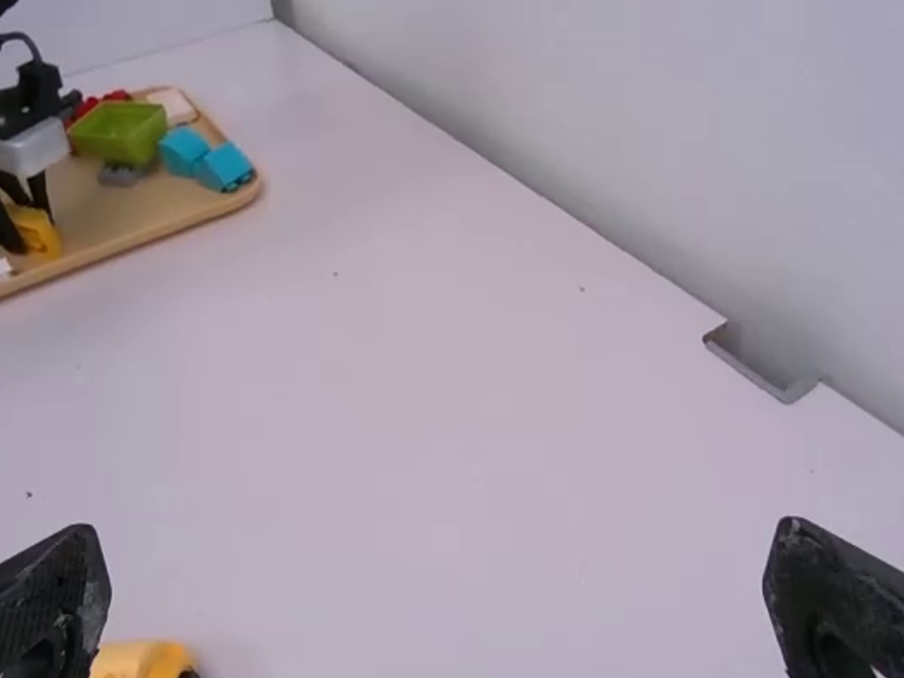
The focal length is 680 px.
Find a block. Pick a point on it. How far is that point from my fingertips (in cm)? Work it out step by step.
Where the fingertips would meet: at (438, 559), depth: about 9.5 cm
Block: at (183, 147), depth: about 57.7 cm
Forward = object depth - fingertip depth = 57.7 - 9.5 = 48.2 cm
Right of the fingertips: about -21.4 cm
Down from the fingertips: about -17.5 cm
Total distance = sqrt(forward^2 + right^2 + down^2) = sqrt(48.2^2 + (-21.4)^2 + (-17.5)^2) = 55.6 cm
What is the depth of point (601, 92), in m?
0.48
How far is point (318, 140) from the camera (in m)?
0.64
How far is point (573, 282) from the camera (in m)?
0.47
